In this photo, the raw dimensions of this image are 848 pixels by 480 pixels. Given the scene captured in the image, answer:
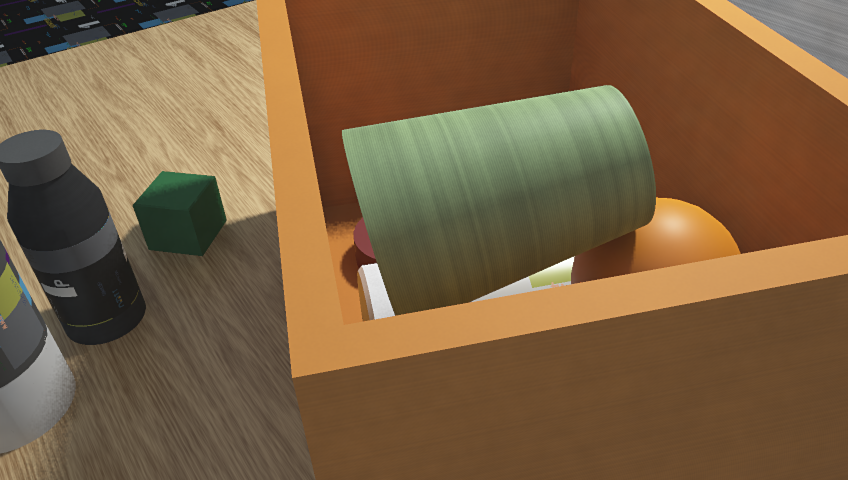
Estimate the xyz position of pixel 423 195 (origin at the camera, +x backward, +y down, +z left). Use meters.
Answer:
(-0.201, -0.013, 0.000)

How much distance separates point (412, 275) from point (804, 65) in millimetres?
166

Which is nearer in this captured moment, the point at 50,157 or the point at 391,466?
the point at 391,466

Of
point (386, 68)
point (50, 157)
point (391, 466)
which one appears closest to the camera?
point (391, 466)

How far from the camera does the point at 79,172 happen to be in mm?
349

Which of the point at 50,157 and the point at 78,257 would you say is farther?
the point at 78,257

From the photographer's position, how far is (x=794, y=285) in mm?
165

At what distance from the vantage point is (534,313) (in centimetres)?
16.0

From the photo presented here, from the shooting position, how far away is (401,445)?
17.1 cm

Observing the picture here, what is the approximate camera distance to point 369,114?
1.433ft

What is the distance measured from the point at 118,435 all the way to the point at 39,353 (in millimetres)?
54

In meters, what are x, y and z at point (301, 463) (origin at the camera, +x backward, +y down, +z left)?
(-0.325, 0.104, 0.057)

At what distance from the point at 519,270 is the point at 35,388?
0.814 feet

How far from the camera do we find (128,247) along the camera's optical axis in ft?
1.481

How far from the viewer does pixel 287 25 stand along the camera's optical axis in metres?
0.294

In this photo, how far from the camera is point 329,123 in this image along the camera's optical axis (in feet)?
1.426

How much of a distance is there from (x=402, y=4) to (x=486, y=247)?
237 mm

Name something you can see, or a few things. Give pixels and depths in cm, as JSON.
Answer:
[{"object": "bottle", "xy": [69, 239], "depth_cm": 34.2}, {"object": "block", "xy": [180, 213], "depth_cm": 42.1}]
